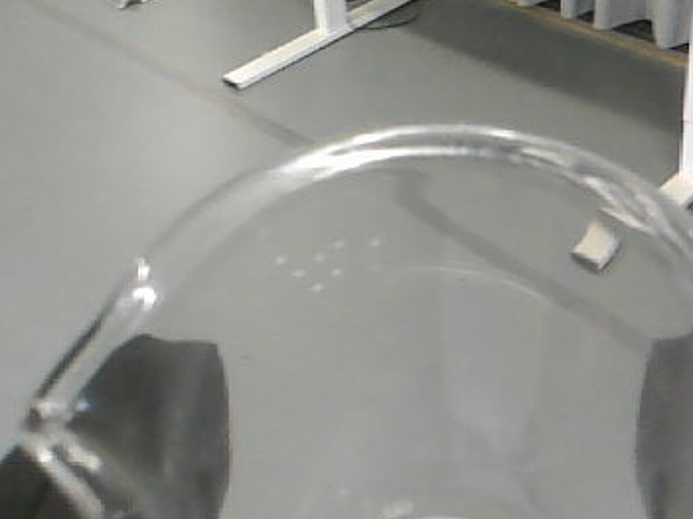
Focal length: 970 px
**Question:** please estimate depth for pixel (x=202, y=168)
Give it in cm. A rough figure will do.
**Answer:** Close to 208 cm.

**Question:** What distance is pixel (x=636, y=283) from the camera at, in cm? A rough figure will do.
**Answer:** That's 12 cm.

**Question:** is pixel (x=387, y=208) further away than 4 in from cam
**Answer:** Yes.

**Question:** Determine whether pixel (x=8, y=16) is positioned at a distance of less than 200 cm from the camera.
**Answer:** No.

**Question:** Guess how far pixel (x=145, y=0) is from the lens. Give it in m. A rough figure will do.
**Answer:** It's about 2.77 m away.

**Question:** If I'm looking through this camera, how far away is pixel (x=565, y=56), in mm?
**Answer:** About 2299 mm from the camera.

